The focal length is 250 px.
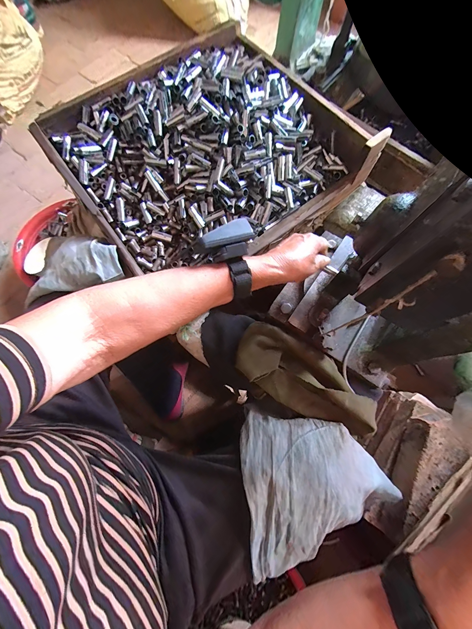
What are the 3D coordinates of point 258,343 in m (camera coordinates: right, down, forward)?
(0.037, 0.049, 0.420)

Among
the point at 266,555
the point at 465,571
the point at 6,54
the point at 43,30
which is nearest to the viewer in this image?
the point at 465,571

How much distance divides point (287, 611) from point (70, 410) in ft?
1.189

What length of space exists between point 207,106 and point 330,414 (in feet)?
1.813

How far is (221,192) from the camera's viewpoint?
1.430 ft

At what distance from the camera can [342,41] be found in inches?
22.73

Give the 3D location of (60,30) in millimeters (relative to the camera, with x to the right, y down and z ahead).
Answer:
(-873, -1412, 1264)

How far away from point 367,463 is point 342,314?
9.00 inches

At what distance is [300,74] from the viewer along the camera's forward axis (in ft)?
2.034

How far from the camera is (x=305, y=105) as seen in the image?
45.6cm

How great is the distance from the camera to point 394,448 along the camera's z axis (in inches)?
18.53

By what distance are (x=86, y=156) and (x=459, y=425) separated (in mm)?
640

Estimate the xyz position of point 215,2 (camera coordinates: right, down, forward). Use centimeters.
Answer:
(-10.5, -157.3, 128.0)

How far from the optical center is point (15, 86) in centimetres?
108.7

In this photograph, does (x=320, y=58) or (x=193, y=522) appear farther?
(x=320, y=58)

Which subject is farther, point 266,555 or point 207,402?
point 207,402

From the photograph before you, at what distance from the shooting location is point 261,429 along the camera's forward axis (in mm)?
397

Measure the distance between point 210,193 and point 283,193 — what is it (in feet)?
0.417

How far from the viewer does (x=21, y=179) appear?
3.567 ft

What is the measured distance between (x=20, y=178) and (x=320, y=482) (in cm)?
150.6

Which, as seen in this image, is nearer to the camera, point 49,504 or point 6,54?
point 49,504

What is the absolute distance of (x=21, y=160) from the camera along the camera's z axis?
1.099 meters

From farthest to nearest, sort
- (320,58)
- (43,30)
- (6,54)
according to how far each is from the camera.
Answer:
1. (43,30)
2. (6,54)
3. (320,58)
